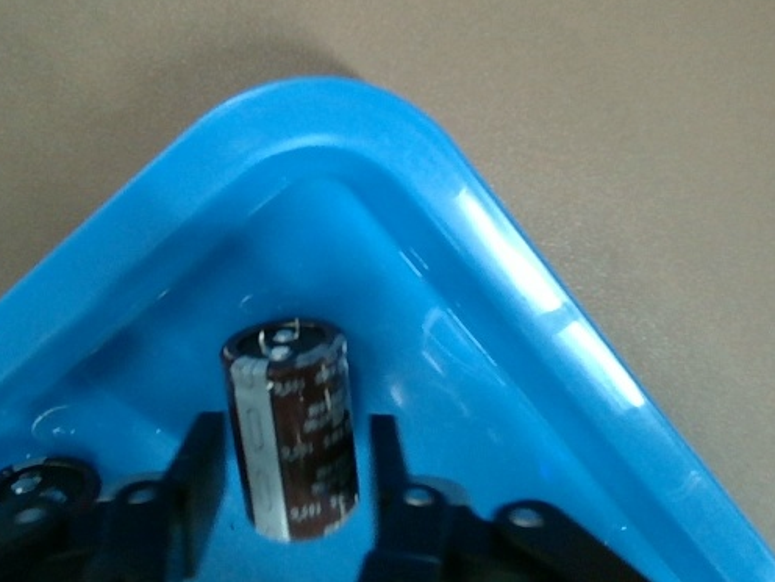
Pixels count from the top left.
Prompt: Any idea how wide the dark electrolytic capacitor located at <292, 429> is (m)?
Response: 0.028 meters

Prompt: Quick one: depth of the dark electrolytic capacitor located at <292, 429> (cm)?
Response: 13.9 centimeters

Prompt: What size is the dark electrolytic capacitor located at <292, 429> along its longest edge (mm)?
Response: 52 millimeters

